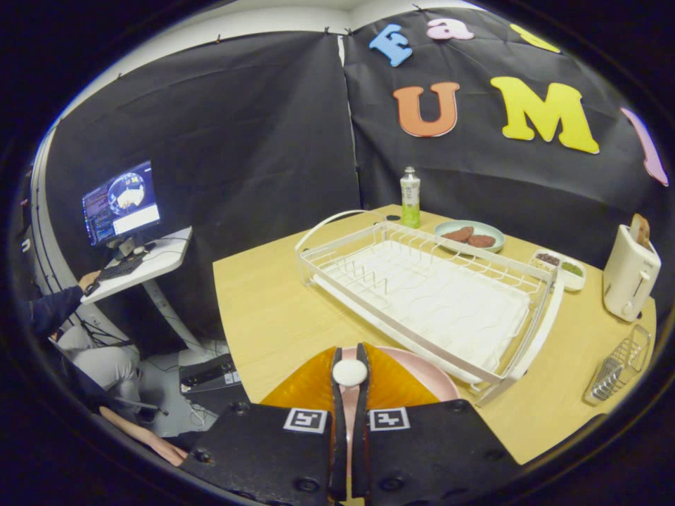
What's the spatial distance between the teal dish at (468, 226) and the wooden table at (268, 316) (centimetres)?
65.7
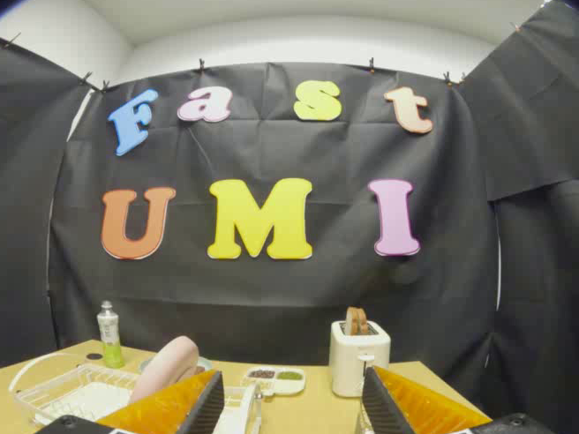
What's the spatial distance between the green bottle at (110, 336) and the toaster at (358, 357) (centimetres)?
66.4
